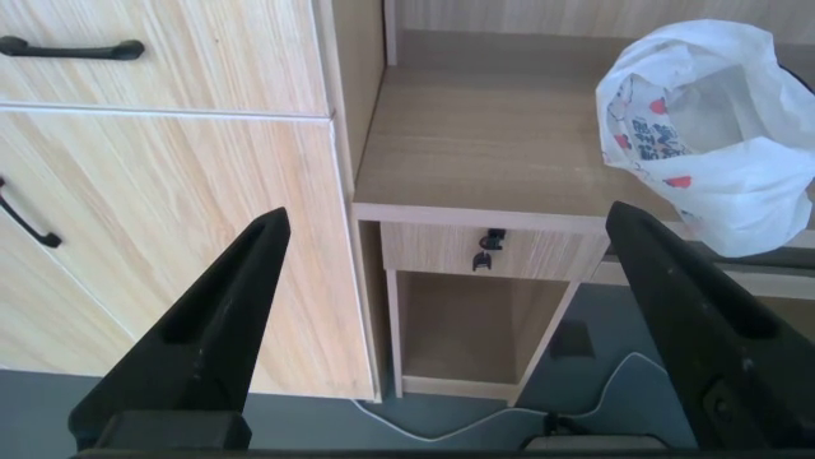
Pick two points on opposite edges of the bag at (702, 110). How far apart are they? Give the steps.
Actual span ≈ 28.3 cm
Opposite edges: (625, 48), (805, 193)
Apparent span = √((805 - 625)² + (193 - 48)²) = 231 px
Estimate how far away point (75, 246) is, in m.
0.59
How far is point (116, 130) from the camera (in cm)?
43.3
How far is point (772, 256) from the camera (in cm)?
56.6
